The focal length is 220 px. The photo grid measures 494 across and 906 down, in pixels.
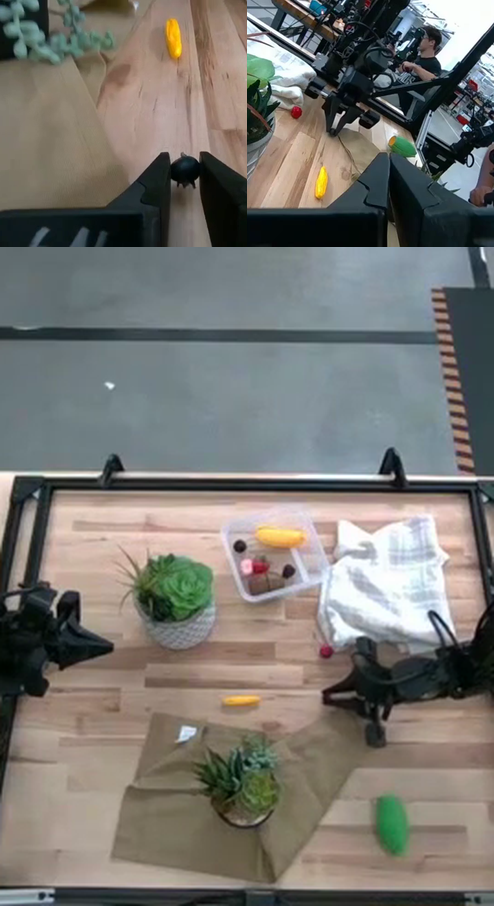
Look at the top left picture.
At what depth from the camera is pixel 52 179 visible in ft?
0.399

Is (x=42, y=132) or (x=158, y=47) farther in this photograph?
(x=158, y=47)

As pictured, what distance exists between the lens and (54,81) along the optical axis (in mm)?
175

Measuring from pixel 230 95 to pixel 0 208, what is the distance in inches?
5.84

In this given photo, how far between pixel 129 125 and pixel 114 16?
0.169 meters

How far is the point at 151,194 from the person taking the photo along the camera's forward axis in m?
0.065

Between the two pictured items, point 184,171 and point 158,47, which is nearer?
point 184,171

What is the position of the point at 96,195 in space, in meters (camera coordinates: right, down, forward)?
(-0.013, 0.035, 0.112)

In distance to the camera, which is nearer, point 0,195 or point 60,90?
point 0,195

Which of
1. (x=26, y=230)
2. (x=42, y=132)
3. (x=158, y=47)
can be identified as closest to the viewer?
(x=26, y=230)

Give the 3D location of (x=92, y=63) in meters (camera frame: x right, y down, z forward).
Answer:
(-0.024, -0.049, 0.188)

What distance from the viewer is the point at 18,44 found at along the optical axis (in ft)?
0.550

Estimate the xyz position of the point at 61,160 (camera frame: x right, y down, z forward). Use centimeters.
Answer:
(-3.3, 2.0, 12.9)

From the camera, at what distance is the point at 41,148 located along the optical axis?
137 millimetres

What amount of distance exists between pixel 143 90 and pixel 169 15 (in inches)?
5.47

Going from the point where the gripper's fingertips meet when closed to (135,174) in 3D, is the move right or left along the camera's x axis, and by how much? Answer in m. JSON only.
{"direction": "left", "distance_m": 0.024}

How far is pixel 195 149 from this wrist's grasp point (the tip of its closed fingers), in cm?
2.1

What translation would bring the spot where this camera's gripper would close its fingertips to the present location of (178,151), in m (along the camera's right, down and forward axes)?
(0.001, -0.003, 0.019)

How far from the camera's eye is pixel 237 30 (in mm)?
211

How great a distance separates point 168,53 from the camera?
19.7 centimetres

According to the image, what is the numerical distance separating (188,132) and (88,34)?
0.131m

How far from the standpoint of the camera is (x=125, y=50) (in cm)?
20.9

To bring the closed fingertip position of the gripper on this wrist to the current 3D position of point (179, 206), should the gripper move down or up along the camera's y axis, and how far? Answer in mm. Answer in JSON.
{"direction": "down", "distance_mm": 20}

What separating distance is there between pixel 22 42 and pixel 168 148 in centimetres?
12.5

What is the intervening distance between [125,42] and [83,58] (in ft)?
0.161

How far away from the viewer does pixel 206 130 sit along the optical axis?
0.131 meters

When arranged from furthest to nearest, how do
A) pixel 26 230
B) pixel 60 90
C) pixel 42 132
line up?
pixel 60 90 → pixel 42 132 → pixel 26 230
